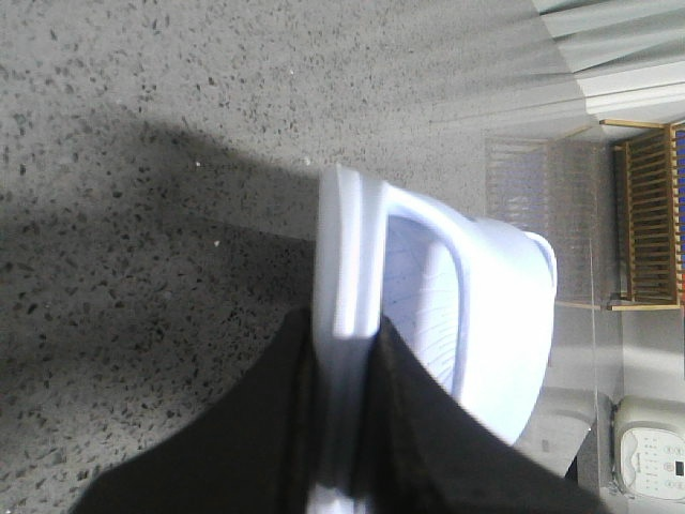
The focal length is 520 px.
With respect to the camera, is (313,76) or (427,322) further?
(313,76)

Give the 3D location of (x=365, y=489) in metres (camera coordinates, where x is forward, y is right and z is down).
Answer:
(0.097, 0.004, 0.047)

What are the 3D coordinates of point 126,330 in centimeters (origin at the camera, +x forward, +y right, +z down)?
(16.3, -6.7, 3.0)

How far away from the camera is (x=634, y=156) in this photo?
1432 mm

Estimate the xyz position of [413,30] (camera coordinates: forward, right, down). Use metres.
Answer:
(0.363, 0.048, -0.140)

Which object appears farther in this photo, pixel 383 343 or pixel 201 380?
pixel 201 380

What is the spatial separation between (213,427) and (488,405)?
14.1cm

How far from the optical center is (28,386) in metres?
0.138

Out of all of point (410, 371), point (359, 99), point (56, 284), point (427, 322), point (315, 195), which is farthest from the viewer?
point (359, 99)

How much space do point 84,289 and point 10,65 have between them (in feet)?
0.205

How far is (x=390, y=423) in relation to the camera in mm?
78

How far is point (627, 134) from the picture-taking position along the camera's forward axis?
1399mm

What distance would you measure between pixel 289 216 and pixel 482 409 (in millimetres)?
112

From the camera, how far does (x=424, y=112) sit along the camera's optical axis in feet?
1.228

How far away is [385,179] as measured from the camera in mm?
317

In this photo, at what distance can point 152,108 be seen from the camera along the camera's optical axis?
0.174 m

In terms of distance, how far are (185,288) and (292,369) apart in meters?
0.104

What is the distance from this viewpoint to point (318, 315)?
0.110 metres

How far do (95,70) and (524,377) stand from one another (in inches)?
7.39

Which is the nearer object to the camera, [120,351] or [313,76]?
[120,351]

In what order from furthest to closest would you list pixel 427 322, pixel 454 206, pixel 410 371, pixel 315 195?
pixel 454 206 → pixel 315 195 → pixel 427 322 → pixel 410 371

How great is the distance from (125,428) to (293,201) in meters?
0.114

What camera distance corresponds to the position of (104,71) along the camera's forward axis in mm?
160
